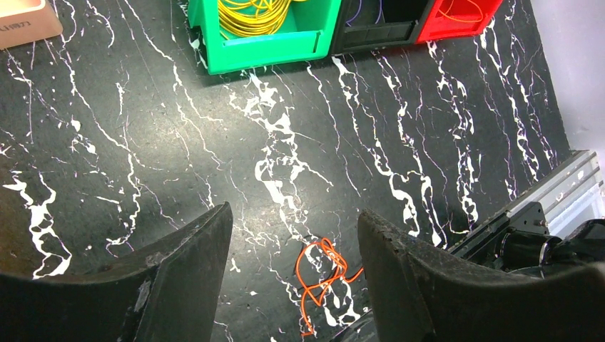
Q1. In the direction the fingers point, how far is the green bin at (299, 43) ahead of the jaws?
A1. 7.6 in

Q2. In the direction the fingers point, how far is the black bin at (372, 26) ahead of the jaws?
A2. 9.3 in

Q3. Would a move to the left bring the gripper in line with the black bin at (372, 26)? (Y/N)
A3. N

